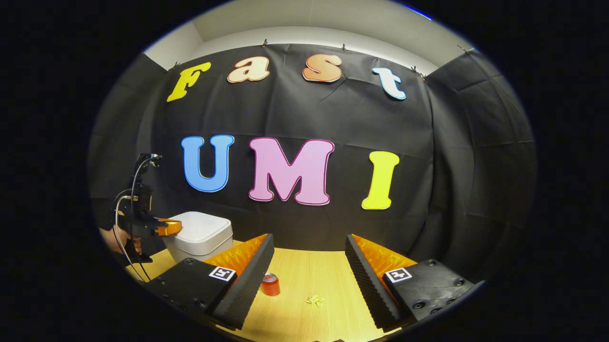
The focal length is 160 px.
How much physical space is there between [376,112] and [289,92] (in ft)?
1.358

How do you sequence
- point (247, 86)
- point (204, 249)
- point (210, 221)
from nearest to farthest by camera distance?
1. point (204, 249)
2. point (210, 221)
3. point (247, 86)

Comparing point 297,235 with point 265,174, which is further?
point 297,235

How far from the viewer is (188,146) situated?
543 millimetres

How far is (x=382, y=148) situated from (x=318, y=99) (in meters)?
0.376

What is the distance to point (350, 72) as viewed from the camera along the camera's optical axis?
600 millimetres

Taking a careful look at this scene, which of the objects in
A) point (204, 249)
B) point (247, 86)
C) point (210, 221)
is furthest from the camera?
point (247, 86)

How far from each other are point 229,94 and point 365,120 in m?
0.677

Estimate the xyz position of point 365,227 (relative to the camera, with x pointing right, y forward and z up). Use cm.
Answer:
(27.8, 65.7, -28.4)

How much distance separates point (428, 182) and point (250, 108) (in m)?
0.995

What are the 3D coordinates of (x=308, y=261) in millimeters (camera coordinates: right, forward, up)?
(4, 598, -452)

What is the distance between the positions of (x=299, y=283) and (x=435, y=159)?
951 millimetres

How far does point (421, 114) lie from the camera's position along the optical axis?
0.617m

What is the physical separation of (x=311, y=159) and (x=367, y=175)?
0.815ft

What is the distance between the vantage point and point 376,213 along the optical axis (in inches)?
25.28

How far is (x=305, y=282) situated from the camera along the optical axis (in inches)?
17.55

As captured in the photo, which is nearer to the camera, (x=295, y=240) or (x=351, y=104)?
(x=351, y=104)

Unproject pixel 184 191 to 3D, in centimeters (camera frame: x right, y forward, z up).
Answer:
(-61.8, 57.5, -9.0)

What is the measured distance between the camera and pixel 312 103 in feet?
1.942

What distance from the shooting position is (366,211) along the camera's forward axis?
2.097 feet

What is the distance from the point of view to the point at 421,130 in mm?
618

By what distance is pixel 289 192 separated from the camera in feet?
2.023

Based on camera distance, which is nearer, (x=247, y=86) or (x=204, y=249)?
(x=204, y=249)
